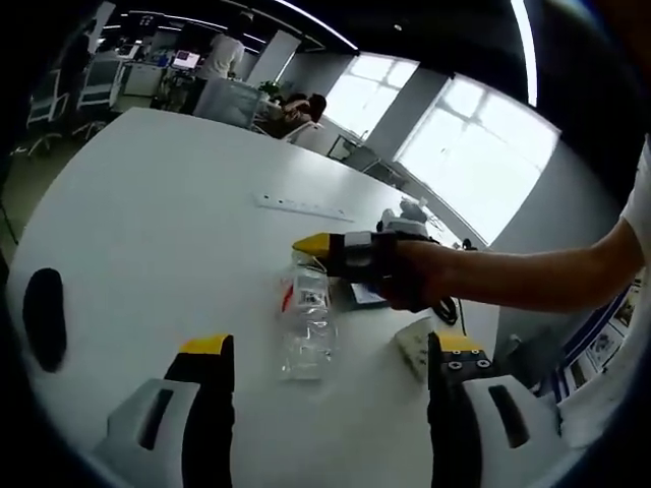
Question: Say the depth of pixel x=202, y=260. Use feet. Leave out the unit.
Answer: 0.8

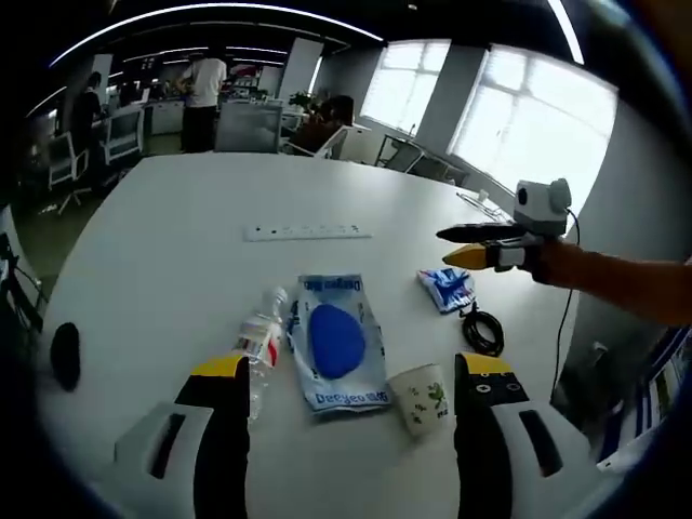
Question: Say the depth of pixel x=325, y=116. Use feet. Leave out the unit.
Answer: 6.2

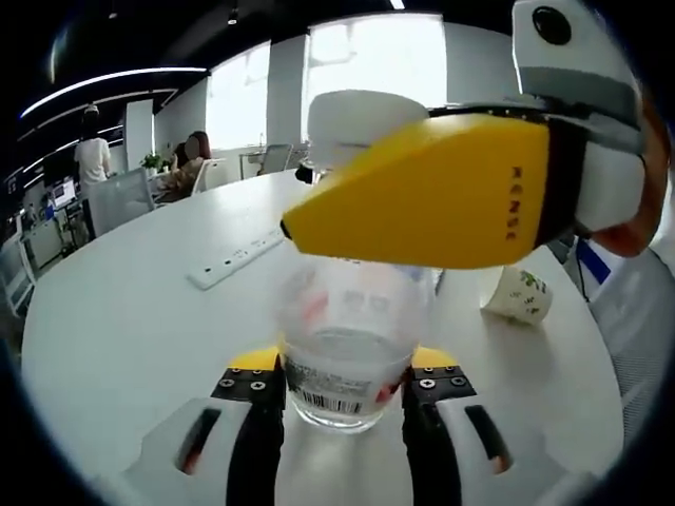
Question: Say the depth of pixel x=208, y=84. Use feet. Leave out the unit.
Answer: 9.3

